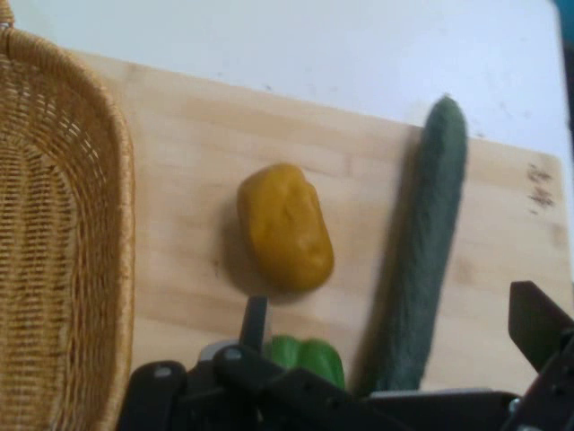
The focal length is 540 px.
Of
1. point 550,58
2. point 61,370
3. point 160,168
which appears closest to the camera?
point 61,370

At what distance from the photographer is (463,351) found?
1.242ft

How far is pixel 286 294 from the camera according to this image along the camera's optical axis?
380mm

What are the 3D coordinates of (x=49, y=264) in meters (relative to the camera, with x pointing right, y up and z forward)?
(-0.158, -0.033, 0.364)

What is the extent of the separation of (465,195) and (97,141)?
11.35 inches

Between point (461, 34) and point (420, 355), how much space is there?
34.8 centimetres

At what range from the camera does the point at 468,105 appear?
1.645ft

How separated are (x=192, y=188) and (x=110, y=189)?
80 mm

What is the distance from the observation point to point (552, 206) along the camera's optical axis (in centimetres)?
45.1

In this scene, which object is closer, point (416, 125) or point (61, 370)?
point (61, 370)

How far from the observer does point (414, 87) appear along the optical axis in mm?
503

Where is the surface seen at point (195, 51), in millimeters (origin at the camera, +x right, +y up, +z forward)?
(-82, 146, 487)

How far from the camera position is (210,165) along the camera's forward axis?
0.427 metres

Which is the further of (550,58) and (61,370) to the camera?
(550,58)

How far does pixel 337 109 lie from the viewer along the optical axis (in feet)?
1.564

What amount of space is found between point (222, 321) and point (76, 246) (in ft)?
0.367

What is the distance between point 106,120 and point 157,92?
0.382ft

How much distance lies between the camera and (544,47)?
558 millimetres

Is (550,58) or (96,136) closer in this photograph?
(96,136)

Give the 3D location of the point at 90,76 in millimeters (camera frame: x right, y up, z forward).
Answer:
(-128, 90, 354)

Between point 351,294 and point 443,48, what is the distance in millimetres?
287

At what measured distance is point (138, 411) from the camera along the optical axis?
0.350 ft

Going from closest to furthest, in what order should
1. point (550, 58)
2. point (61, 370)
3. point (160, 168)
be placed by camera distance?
point (61, 370) < point (160, 168) < point (550, 58)
